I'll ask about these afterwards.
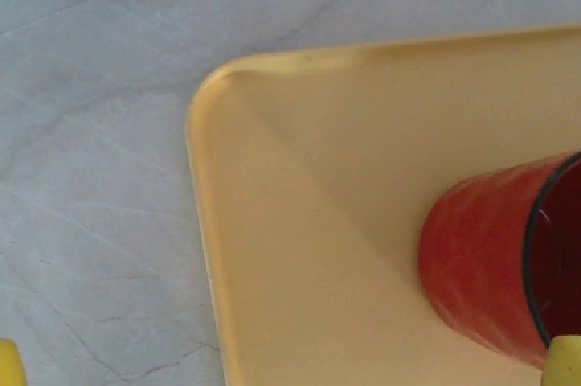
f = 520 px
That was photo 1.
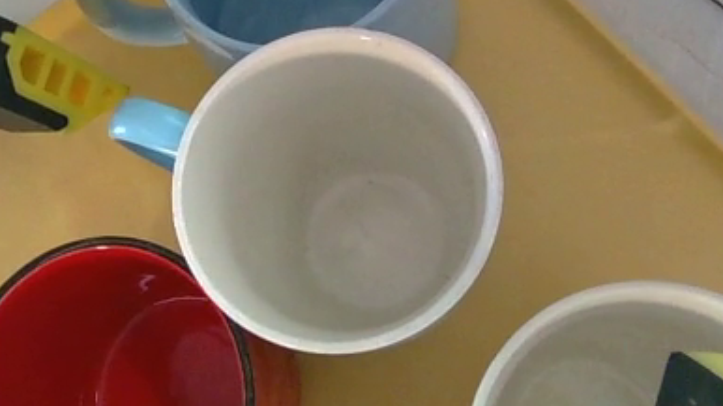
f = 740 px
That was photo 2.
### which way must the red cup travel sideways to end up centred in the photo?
Right.

